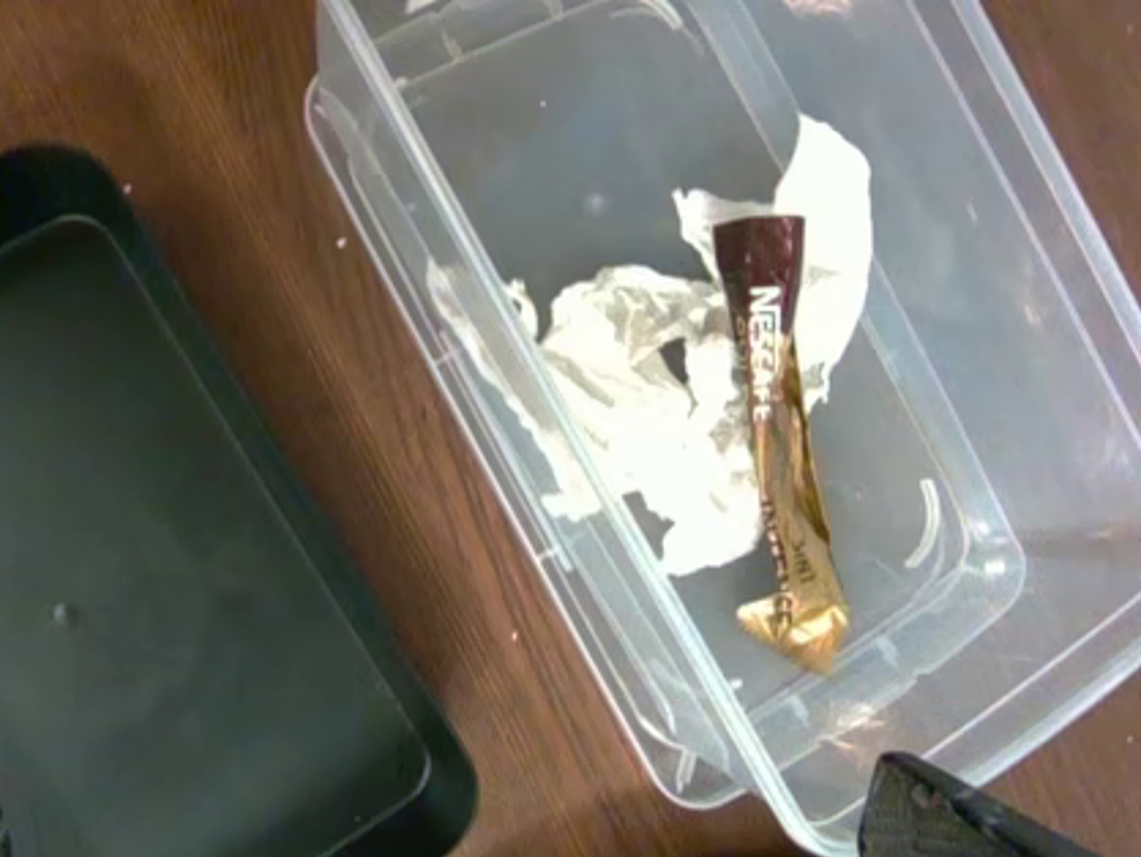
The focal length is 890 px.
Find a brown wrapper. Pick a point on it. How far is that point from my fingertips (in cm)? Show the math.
Where the fingertips would meet: pixel (433, 808), depth ≈ 9.5 cm
Brown wrapper: pixel (801, 618), depth ≈ 33.8 cm
Ahead = object depth - fingertip depth = 33.8 - 9.5 = 24.3 cm
Right of the fingertips ≈ 13.8 cm
Down from the fingertips ≈ 1.4 cm
Straight-line distance = sqrt(ahead^2 + right^2 + down^2) = sqrt(24.3^2 + 13.8^2 + 1.4^2) = 28.0 cm
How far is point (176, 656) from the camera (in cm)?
32.0
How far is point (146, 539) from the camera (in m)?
0.32
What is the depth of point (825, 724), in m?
0.36
